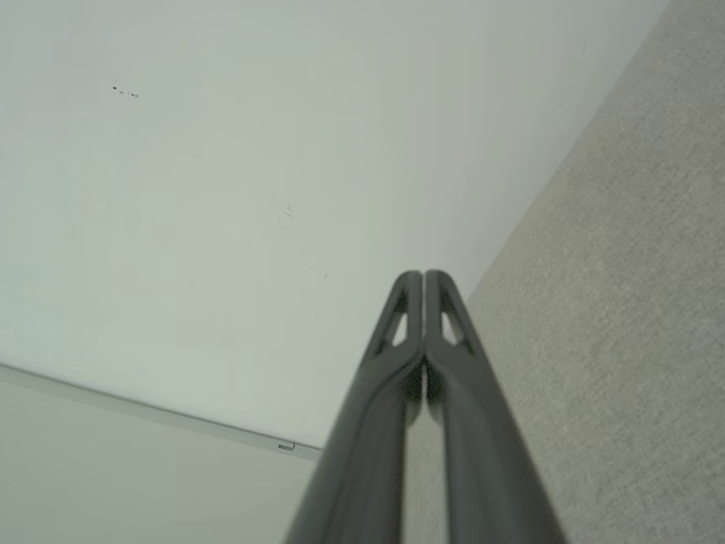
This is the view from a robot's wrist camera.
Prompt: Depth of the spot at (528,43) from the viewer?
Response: ~53.1 cm

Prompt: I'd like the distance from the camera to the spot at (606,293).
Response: ~25.8 cm

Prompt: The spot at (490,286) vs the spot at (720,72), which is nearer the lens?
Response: the spot at (720,72)

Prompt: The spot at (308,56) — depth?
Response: ~58.3 cm

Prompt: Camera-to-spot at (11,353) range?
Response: ~103.4 cm

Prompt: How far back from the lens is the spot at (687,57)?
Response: ~26.2 cm

